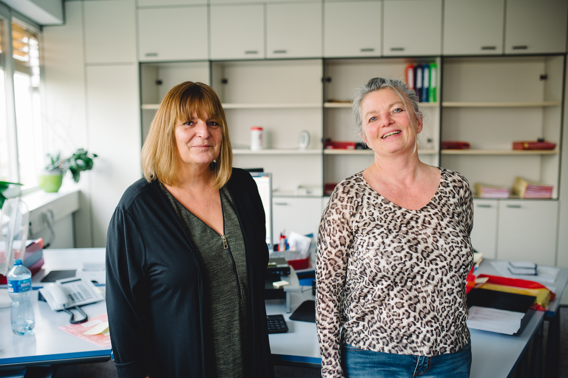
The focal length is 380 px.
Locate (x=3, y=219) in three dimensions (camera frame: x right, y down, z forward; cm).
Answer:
(-133, 15, 182)

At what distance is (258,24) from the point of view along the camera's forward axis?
346 cm

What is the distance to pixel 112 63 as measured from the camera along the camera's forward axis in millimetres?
3760

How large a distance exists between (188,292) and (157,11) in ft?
10.5

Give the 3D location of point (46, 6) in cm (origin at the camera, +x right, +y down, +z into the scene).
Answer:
(-212, -162, 341)

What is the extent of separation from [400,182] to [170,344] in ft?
2.87

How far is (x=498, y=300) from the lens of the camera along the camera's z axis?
1731 millimetres

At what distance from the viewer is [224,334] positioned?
1.18m

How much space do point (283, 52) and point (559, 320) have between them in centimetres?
285

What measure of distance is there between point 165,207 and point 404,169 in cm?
78

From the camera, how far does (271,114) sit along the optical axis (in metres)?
3.89

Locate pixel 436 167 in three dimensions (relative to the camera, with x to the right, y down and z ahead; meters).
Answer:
(0.54, -0.07, 1.34)

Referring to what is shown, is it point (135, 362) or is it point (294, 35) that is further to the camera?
point (294, 35)

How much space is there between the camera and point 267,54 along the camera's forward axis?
3.49 m

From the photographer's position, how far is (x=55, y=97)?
3807mm

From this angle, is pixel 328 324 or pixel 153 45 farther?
pixel 153 45

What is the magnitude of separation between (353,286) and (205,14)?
314cm

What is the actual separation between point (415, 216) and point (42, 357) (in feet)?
4.49

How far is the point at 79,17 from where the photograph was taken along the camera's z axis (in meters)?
3.71

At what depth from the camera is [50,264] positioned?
225cm

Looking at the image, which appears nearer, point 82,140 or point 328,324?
point 328,324
